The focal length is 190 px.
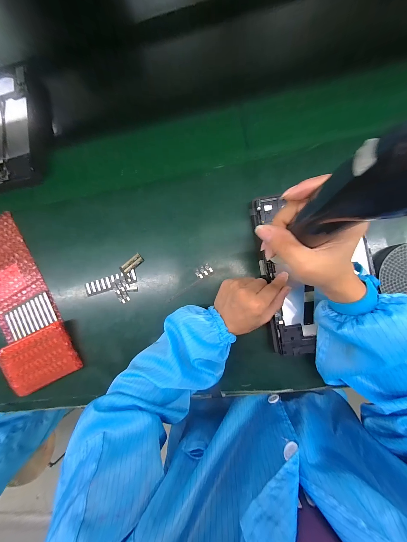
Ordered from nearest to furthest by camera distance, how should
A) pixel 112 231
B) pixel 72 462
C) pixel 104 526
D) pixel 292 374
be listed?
1. pixel 104 526
2. pixel 72 462
3. pixel 292 374
4. pixel 112 231

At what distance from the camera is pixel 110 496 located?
0.182 meters

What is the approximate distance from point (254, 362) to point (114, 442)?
0.219 meters

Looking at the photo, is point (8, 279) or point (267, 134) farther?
point (8, 279)

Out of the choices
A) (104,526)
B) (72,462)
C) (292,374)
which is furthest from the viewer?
(292,374)

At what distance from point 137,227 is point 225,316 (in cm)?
22.2

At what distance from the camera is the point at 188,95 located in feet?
2.105

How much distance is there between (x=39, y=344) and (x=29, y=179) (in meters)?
0.315

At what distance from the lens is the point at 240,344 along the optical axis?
0.332m

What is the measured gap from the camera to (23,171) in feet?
1.225

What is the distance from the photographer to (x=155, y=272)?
1.124 feet

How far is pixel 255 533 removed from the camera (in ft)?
0.484

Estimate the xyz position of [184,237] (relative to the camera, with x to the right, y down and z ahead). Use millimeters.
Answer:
(-32, -58, 335)

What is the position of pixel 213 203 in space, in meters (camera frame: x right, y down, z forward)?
(0.018, -0.116, 0.329)

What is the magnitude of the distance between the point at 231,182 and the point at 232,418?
362 mm

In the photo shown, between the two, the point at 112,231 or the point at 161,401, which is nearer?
the point at 161,401

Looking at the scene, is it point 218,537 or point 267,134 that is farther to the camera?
point 267,134

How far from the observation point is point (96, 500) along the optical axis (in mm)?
182

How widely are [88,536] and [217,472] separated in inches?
4.87

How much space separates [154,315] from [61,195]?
0.966 feet

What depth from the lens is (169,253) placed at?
338mm

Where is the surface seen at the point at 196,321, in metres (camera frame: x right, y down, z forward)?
(-0.010, 0.071, 0.270)

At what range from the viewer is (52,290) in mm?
360
